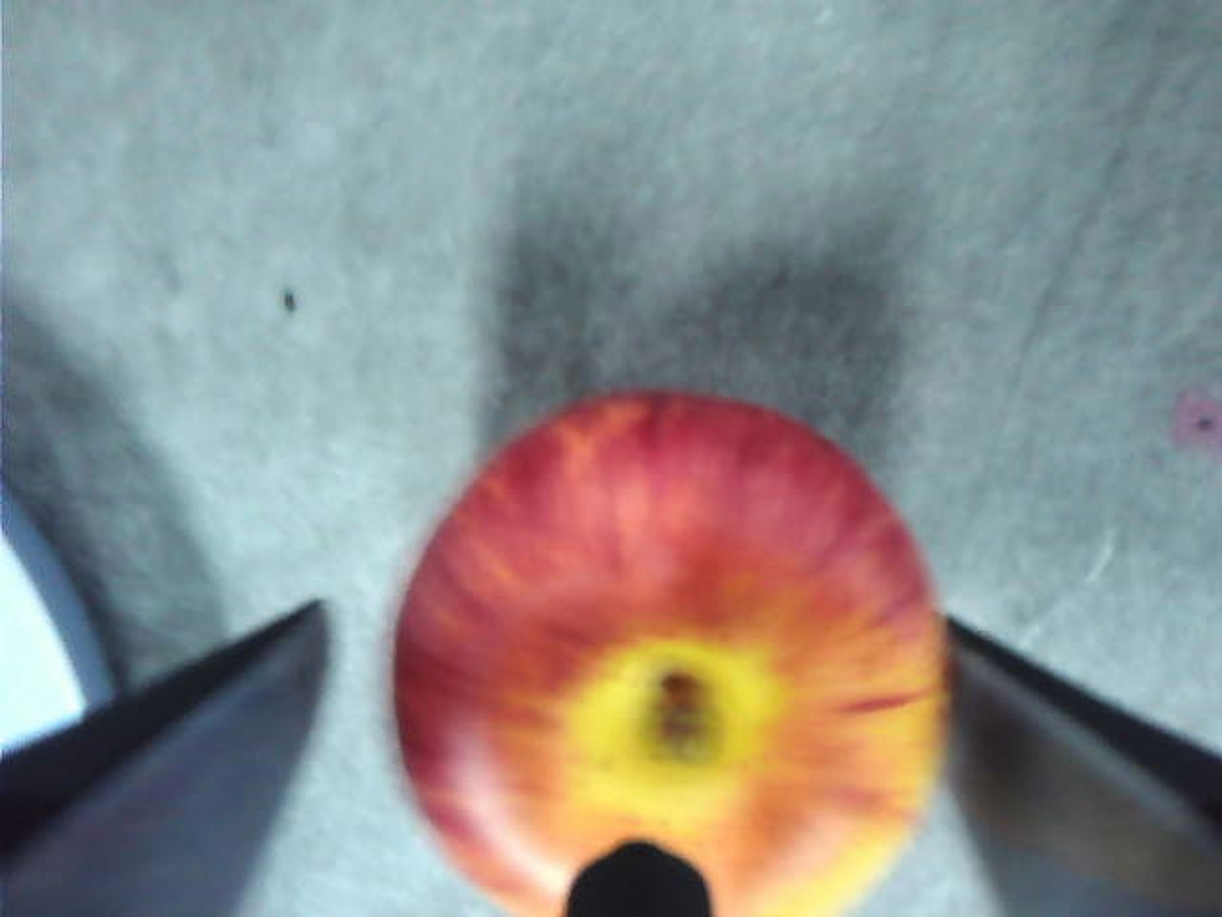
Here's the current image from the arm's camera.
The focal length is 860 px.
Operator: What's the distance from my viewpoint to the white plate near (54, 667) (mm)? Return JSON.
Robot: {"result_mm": 184}
